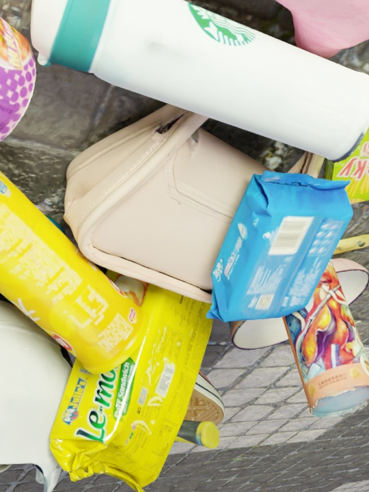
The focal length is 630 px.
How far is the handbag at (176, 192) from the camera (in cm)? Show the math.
Opposite edges: (69, 163), (227, 229)
Real span ≈ 14.8 cm
Apparent span = √((227 - 69)² + (229 - 163)²) = 171 px
Distance = focal length · real span / apparent span = 630 · 14.8 / 171 = 54.5 cm
